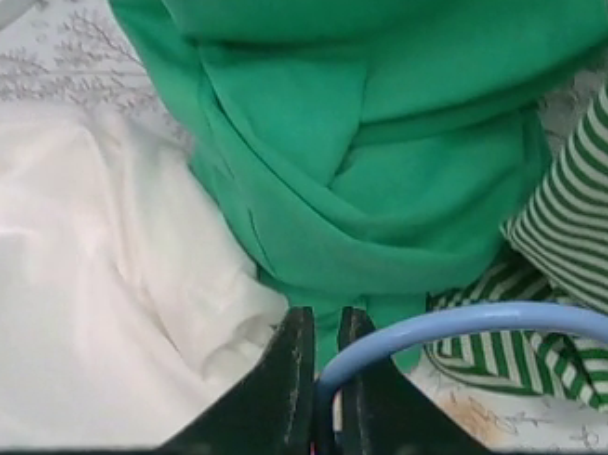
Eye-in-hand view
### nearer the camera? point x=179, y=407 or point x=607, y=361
point x=607, y=361

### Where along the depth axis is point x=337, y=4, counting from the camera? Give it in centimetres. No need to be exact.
30

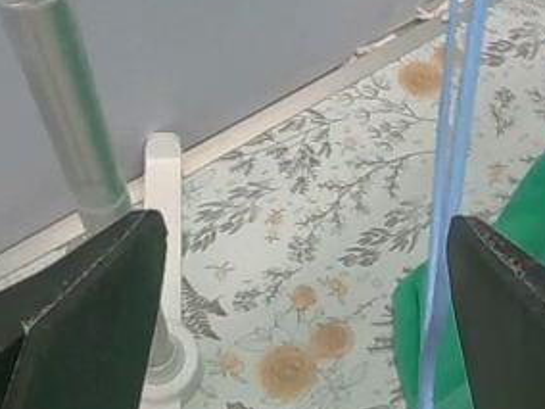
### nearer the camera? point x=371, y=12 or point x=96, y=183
point x=96, y=183

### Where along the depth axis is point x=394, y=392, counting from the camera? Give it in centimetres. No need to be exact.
54

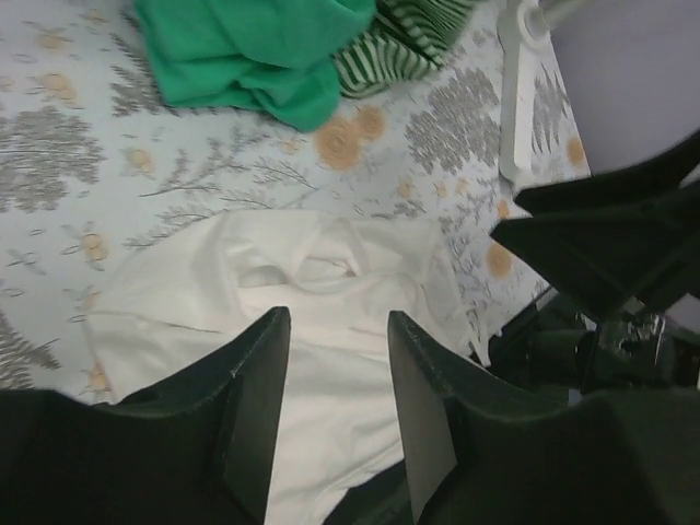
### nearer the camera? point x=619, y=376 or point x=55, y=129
point x=55, y=129

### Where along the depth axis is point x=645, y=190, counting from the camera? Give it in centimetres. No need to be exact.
27

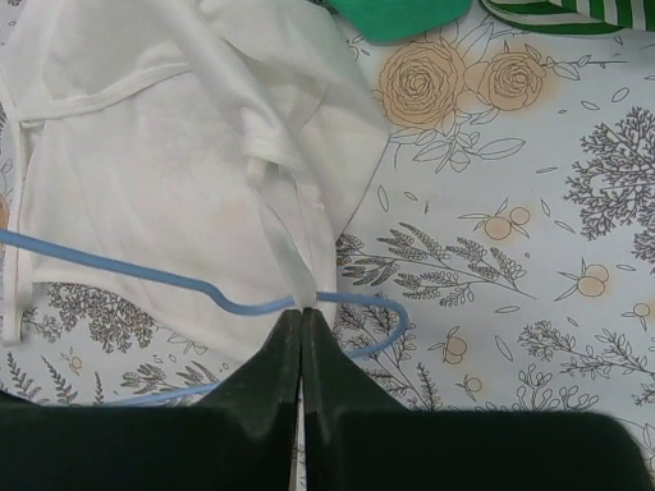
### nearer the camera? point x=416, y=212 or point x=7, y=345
point x=416, y=212

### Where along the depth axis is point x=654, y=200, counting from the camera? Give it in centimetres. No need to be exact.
22

